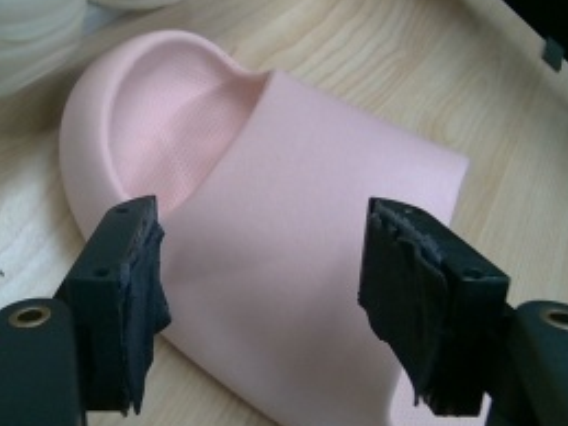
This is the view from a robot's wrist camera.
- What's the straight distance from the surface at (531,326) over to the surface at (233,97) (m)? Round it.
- roughly 0.15 meters
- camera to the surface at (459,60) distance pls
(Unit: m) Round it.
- It's about 0.39 meters away.
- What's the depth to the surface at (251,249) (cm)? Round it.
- It's about 14 centimeters away.
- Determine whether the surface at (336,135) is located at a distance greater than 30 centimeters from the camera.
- no
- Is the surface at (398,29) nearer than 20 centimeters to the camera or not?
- no
